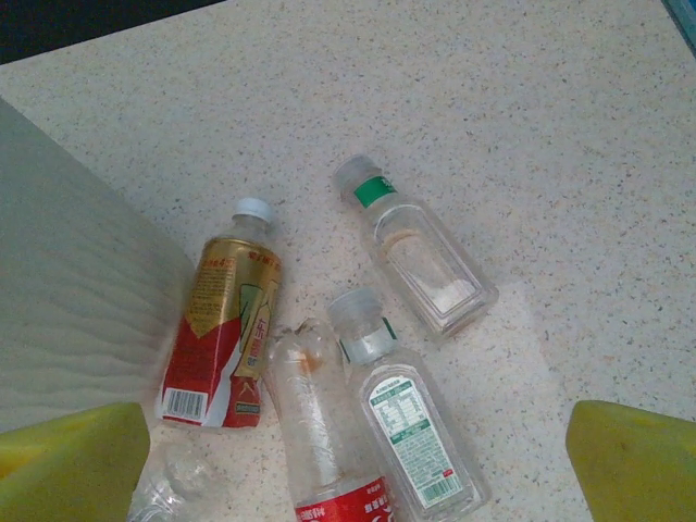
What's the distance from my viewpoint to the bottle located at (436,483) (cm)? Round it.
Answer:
25
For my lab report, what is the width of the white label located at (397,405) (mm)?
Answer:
28
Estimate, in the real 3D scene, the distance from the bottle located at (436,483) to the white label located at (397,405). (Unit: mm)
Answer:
50
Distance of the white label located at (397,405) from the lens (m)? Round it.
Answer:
0.27
